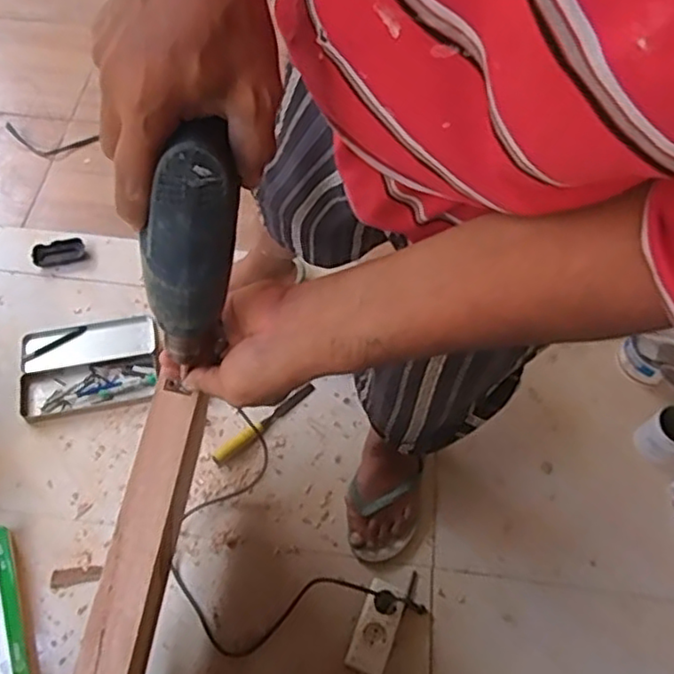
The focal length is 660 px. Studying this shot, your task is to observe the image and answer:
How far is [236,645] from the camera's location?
41.10 inches

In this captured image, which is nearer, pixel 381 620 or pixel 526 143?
pixel 526 143

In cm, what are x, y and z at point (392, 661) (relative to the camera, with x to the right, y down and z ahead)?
(8.1, 50.7, 105.8)

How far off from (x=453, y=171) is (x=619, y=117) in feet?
0.48

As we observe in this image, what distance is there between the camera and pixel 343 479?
3.937ft

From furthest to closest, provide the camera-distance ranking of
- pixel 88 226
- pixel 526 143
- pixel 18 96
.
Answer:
pixel 18 96
pixel 88 226
pixel 526 143

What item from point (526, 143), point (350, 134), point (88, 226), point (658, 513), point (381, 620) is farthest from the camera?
point (88, 226)

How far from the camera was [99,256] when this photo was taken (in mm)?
1392

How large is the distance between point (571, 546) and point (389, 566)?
316 millimetres

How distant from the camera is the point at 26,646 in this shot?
1.01 m

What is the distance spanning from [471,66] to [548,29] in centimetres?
8.4

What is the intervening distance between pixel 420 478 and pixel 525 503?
0.630 feet

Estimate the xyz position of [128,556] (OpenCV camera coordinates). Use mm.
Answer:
(-155, 161, 478)

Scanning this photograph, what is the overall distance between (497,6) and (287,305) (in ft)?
0.80

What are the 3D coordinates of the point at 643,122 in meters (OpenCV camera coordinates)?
(0.099, -0.070, 0.223)

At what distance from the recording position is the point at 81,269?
137.3 centimetres

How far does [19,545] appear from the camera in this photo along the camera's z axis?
1089 mm

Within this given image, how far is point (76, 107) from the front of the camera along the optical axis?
1.68 m

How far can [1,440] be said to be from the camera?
1183mm

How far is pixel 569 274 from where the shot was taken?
0.37 meters

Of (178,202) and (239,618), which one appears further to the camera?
(239,618)

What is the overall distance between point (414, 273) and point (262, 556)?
0.83 metres

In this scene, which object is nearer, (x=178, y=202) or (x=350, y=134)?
(x=178, y=202)
